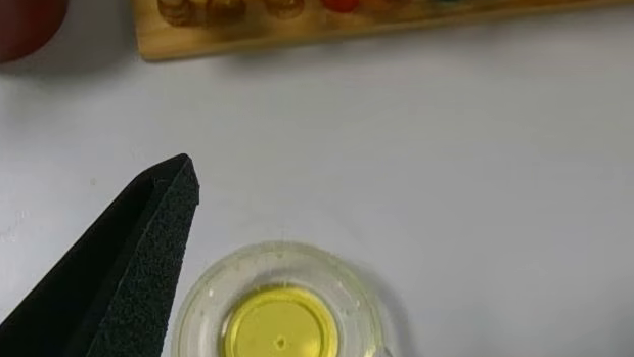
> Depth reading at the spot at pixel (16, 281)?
roughly 32.3 centimetres
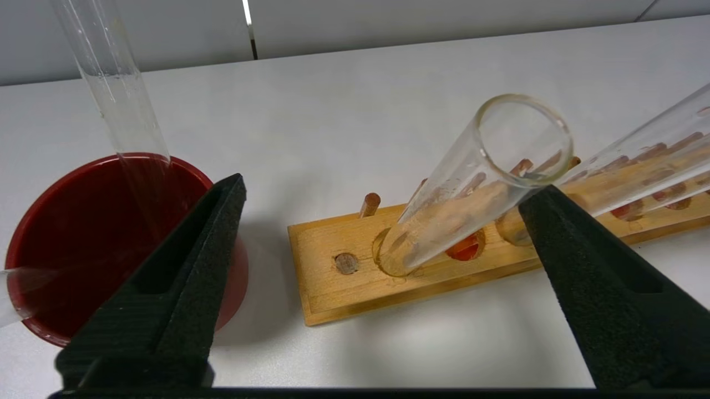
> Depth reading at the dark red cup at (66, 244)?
roughly 15.7 centimetres
